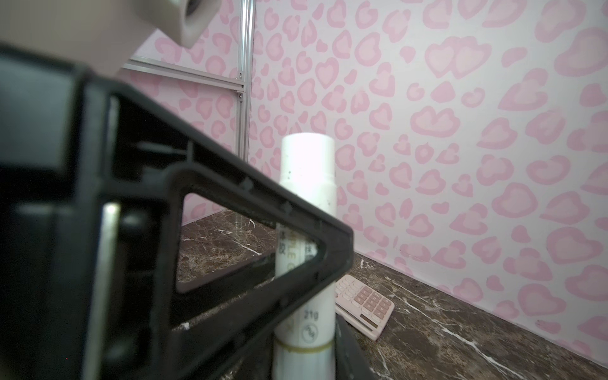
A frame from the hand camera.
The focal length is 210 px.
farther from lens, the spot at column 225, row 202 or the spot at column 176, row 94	the spot at column 176, row 94
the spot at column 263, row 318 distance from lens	2 inches
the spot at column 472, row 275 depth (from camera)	21 inches
